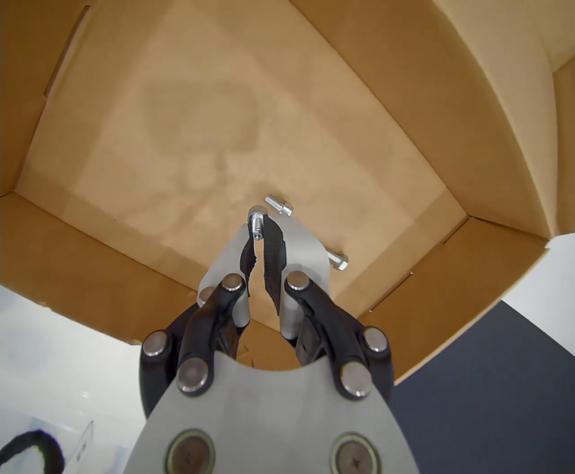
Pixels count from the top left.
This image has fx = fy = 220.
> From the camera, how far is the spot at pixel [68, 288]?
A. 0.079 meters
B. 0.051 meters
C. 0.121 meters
C. 0.121 meters
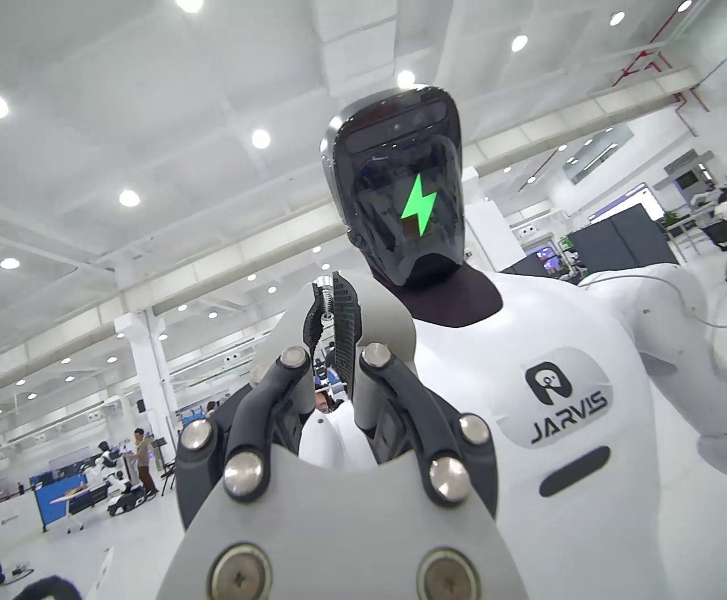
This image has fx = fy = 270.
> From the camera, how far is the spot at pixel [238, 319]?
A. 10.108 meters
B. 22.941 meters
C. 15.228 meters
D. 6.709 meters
D. 6.709 meters
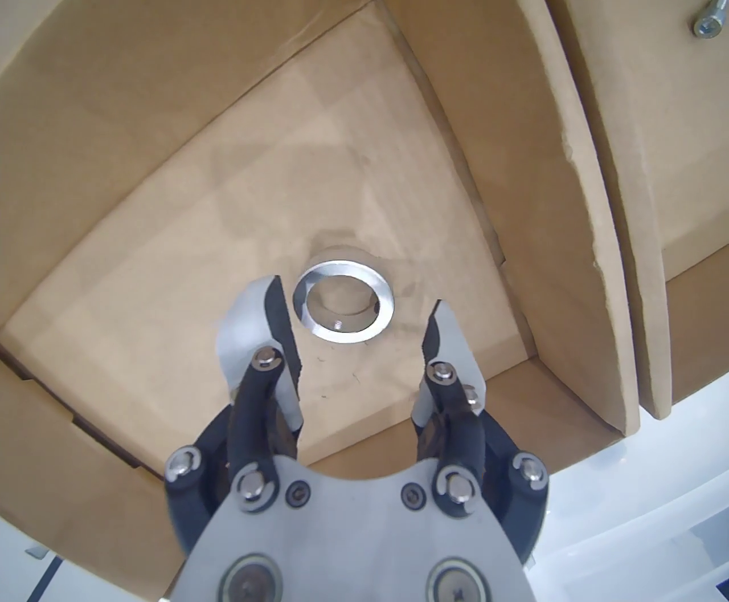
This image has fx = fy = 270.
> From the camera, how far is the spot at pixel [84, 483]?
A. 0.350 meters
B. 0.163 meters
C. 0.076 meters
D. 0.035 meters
B. 0.163 meters
